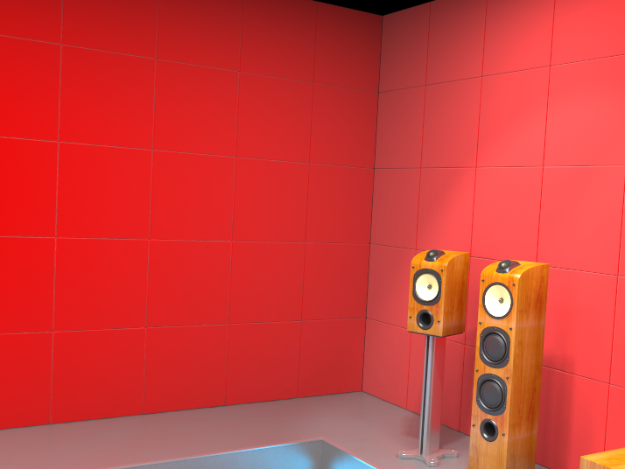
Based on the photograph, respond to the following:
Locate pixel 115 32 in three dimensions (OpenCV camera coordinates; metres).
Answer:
(-1.05, -1.08, 4.26)

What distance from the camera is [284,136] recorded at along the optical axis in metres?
4.80

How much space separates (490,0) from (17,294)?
2.95 metres

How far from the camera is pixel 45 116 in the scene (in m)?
4.11

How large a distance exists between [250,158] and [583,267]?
2.07 m

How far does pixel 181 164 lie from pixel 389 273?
1477mm

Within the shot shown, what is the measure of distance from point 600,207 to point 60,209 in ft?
8.95

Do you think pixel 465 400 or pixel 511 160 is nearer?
pixel 511 160

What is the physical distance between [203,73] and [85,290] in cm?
139

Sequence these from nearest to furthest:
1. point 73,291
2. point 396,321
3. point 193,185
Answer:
1. point 73,291
2. point 193,185
3. point 396,321

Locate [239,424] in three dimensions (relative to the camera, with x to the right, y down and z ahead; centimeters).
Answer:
(-41, 106, 433)

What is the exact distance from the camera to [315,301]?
499 centimetres

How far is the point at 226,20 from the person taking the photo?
4.57m

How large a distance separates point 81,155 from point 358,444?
2.11 m

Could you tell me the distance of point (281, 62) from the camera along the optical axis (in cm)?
476

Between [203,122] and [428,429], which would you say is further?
[203,122]

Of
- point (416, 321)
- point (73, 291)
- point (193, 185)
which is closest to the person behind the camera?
point (416, 321)

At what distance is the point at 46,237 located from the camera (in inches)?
163

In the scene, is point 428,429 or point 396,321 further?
point 396,321

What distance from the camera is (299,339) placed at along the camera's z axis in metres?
4.95

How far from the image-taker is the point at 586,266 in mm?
3601

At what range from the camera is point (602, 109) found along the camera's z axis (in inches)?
140

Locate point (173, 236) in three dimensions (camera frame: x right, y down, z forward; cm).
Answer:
(-79, 1, 449)
